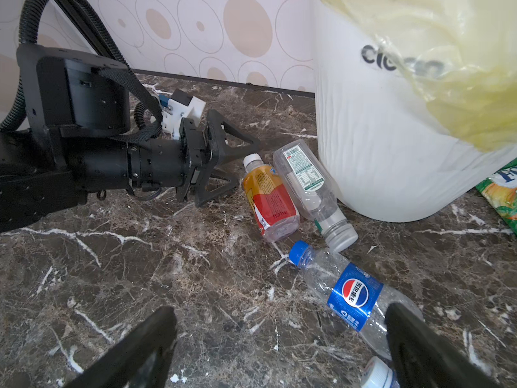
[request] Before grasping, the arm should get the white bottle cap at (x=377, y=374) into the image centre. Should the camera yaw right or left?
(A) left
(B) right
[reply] (B)
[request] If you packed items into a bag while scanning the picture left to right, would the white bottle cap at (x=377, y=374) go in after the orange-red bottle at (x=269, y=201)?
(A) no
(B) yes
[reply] (B)
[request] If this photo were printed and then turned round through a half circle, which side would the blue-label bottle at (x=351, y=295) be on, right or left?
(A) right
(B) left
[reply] (B)
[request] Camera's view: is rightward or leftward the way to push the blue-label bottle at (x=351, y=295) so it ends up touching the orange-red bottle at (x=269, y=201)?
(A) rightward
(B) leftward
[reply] (B)
